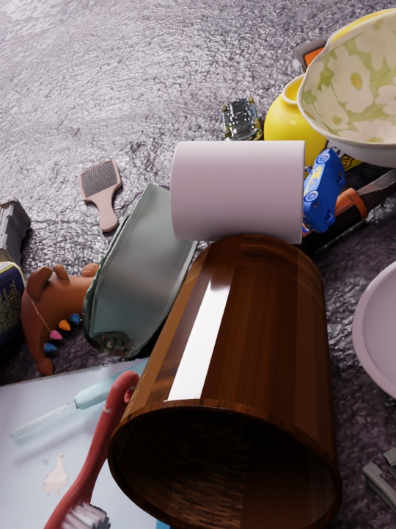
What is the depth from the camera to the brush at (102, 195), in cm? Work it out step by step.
Edge pixels: (95, 164), (113, 230)
Physical size across the view ≈ 7.7 cm
Size in pixels = √((113 - 95)² + (230 - 164)²) = 68 px
Focal length ≈ 670 px
Distance = focal length × physical size / size in pixels = 670 × 7.7 / 68 = 75.9 cm
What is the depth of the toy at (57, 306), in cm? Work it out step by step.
Edge pixels: (86, 265), (45, 375)
Physical size across the view ≈ 10.8 cm
Size in pixels = √((86 - 45)² + (375 - 265)²) = 117 px
Distance = focal length × physical size / size in pixels = 670 × 10.8 / 117 = 61.8 cm
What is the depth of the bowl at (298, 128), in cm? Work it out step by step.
Edge pixels: (289, 81), (350, 169)
Physical size across the view ≈ 10.4 cm
Size in pixels = √((350 - 289)² + (169 - 81)²) = 107 px
Distance = focal length × physical size / size in pixels = 670 × 10.4 / 107 = 65.1 cm
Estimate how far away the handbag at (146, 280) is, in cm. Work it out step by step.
Edge pixels: (169, 191), (98, 350)
Physical size across the view ≈ 14.6 cm
Size in pixels = √((169 - 98)² + (350 - 191)²) = 174 px
Distance = focal length × physical size / size in pixels = 670 × 14.6 / 174 = 56.2 cm
